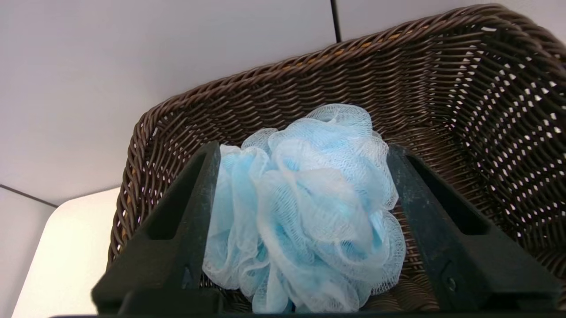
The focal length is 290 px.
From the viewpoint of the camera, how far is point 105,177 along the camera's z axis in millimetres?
344

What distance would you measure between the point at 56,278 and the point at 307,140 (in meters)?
0.34

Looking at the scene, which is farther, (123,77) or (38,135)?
(38,135)

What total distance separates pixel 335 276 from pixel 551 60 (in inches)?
6.92

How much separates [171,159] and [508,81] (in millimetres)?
262

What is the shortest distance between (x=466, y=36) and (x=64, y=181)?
0.43 m

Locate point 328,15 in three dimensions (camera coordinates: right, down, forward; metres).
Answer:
(0.032, -0.103, 0.200)

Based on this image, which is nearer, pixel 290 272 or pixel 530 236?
pixel 290 272

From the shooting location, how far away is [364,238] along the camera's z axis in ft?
0.45

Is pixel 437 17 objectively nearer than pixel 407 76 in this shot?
Yes

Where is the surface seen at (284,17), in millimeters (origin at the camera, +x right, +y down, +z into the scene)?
(1, -100, 199)

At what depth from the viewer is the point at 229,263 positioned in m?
0.16

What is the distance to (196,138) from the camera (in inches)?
10.31

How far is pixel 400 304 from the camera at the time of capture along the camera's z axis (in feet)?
0.61

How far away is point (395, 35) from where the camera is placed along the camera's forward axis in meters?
0.21

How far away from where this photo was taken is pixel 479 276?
6.7 cm

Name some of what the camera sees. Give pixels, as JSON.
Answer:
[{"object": "light-blue mesh bath pouf", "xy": [310, 211]}]

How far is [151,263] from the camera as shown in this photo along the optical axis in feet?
0.23
